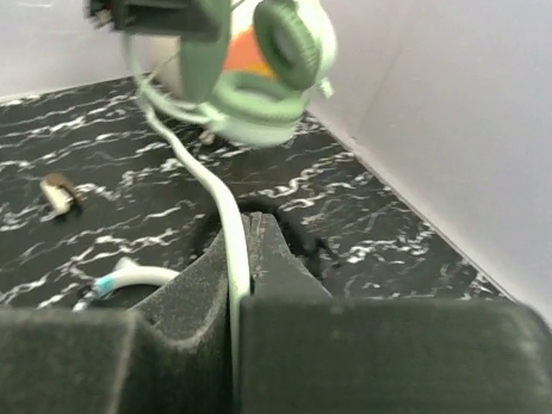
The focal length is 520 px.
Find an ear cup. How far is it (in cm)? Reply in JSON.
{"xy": [289, 47], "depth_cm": 50.2}
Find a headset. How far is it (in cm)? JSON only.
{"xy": [246, 106], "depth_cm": 50.2}
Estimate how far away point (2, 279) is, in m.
0.664
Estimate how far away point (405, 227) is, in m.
0.924
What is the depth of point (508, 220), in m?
0.863
